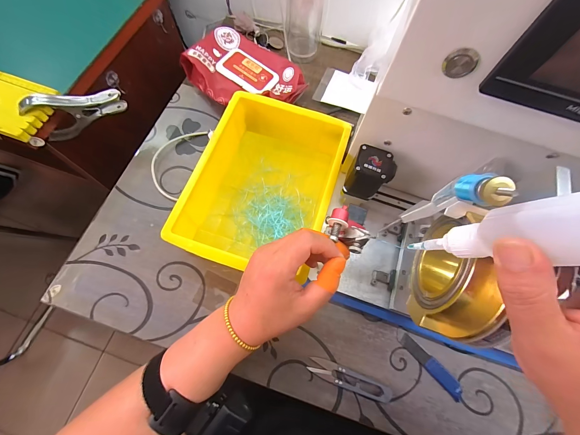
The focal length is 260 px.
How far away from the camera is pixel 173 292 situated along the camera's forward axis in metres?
0.35

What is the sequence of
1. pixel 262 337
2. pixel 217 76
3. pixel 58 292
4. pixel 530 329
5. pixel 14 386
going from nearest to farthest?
pixel 530 329
pixel 262 337
pixel 58 292
pixel 217 76
pixel 14 386

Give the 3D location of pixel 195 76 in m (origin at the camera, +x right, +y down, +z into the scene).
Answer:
(-0.158, -0.233, 0.432)

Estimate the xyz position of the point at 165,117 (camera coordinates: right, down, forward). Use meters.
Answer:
(-0.210, -0.168, 0.438)

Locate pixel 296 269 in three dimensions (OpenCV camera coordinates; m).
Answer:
(0.005, 0.045, 0.220)

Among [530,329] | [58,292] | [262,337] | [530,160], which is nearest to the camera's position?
[530,329]

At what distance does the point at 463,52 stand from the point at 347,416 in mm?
379

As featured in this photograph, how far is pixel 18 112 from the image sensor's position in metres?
0.33

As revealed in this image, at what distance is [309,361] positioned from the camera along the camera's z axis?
0.33 m

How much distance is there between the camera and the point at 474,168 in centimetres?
30.2

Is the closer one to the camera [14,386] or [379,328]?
[379,328]

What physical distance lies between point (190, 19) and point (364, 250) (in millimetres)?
629

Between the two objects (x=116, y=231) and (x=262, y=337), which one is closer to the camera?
(x=262, y=337)

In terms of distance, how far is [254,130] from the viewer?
0.43 m

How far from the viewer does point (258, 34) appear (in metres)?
0.51

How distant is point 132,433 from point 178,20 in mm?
724

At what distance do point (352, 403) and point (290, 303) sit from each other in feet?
0.63

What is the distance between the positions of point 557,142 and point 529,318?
0.565ft

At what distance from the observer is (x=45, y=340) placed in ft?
3.11

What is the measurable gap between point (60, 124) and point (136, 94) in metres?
0.16

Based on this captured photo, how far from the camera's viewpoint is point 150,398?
24.1 centimetres

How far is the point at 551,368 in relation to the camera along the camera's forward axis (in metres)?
0.13
